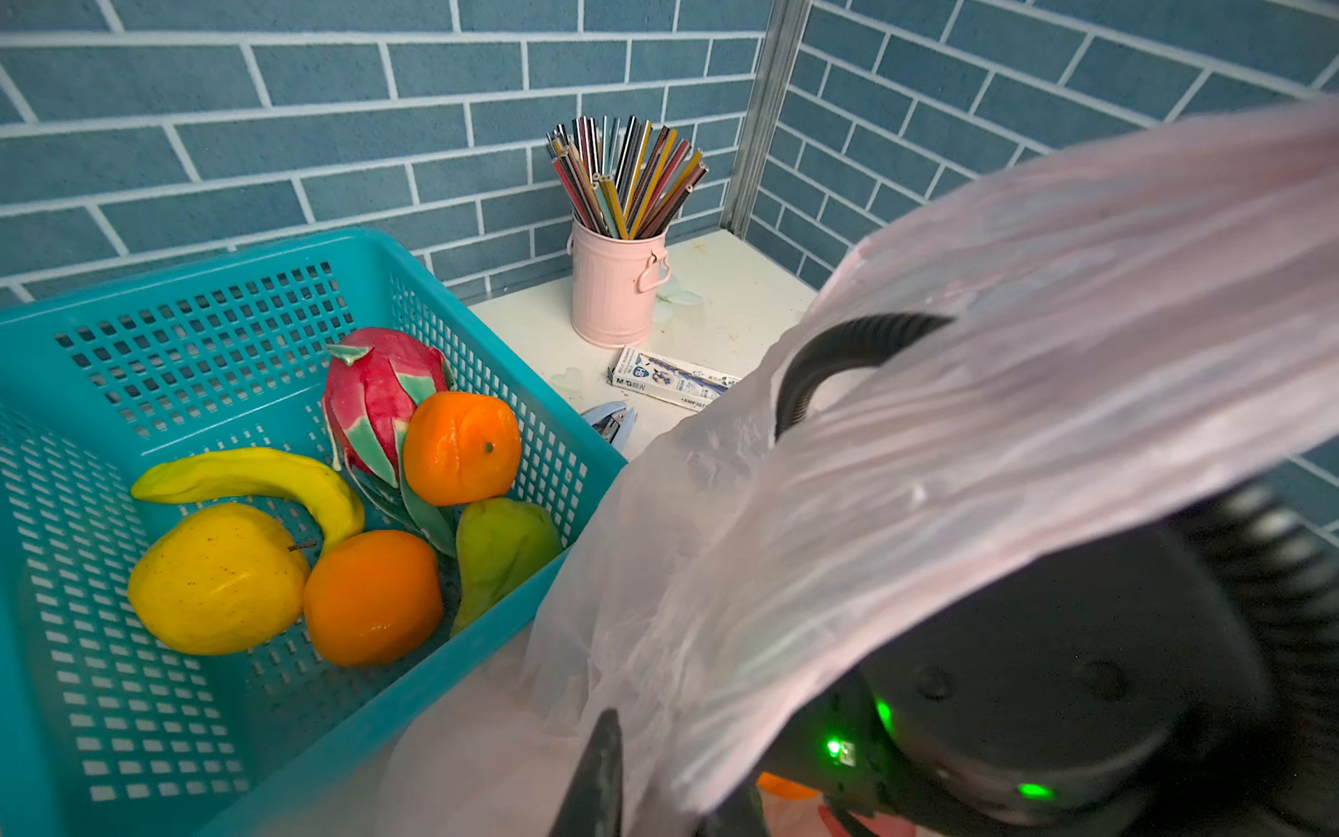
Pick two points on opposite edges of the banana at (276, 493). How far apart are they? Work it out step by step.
Physical size ≈ 13.8 cm
Opposite edges: (169, 463), (364, 519)
Size in the image = √((364 - 169)² + (519 - 463)²) = 203 px
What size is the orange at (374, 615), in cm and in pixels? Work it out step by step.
Physical size ≈ 7.3 cm
Opposite edges: (362, 534), (382, 664)
Size in the image = √((382 - 362)² + (664 - 534)²) = 132 px
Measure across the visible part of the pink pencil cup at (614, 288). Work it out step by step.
Physical size ≈ 10.9 cm
Opposite edges: (606, 347), (621, 240)
Size in the image = √((621 - 606)² + (347 - 240)²) = 108 px
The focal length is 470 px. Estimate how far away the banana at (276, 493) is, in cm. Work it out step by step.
Distance = focal length · physical size / size in the image = 470 · 13.8 / 203 = 32.0 cm
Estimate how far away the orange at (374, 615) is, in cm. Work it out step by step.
Distance = focal length · physical size / size in the image = 470 · 7.3 / 132 = 26.0 cm
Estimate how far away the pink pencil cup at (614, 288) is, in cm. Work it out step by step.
Distance = focal length · physical size / size in the image = 470 · 10.9 / 108 = 47.4 cm
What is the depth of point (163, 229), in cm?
35.7
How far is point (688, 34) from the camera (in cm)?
53.4
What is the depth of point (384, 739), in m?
0.188
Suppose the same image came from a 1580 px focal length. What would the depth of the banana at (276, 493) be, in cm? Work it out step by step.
Distance = focal length · physical size / size in the image = 1580 · 13.8 / 203 = 107.4 cm
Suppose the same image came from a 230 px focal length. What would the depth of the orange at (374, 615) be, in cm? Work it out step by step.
Distance = focal length · physical size / size in the image = 230 · 7.3 / 132 = 12.7 cm
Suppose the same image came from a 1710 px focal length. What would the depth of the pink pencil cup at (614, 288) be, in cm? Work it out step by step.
Distance = focal length · physical size / size in the image = 1710 · 10.9 / 108 = 172.6 cm
